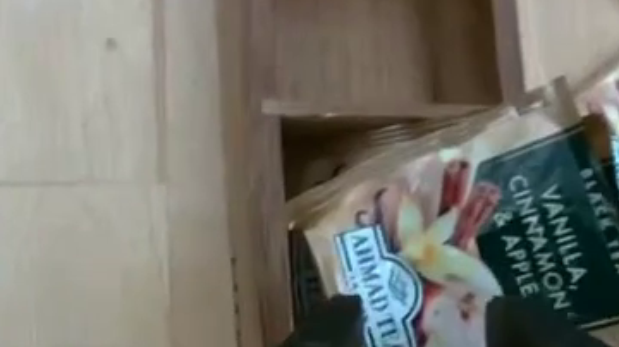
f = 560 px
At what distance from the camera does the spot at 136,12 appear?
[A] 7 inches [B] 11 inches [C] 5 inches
A

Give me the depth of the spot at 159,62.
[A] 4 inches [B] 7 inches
B

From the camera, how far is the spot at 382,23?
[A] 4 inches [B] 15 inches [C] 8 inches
C

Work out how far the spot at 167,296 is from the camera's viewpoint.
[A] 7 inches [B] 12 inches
A

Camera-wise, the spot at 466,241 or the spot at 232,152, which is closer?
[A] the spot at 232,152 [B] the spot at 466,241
B

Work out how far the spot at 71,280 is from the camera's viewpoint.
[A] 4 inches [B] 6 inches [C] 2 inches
B

